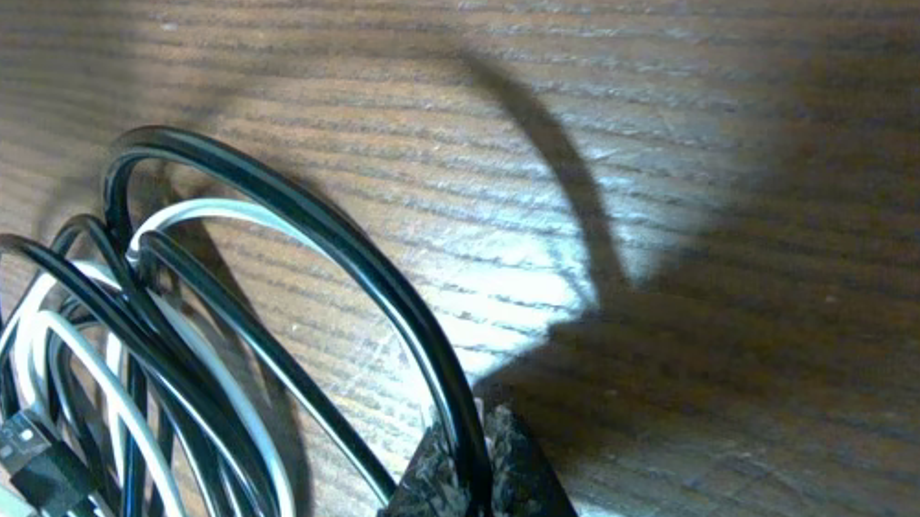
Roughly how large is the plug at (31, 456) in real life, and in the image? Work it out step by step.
True size ≈ 2.8 cm
Opposite edges: (3, 424), (76, 506)
Size in the image = √((76 - 3)² + (506 - 424)²) = 110 px
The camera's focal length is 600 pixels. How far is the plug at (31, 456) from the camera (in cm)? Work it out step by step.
Distance = focal length × true size / size in the image = 600 × 2.8 / 110 = 15.3 cm
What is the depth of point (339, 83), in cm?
9.5
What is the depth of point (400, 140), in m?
0.092
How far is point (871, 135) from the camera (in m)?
0.064
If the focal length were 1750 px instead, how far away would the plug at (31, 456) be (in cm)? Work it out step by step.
Distance = focal length × true size / size in the image = 1750 × 2.8 / 110 = 44.5 cm
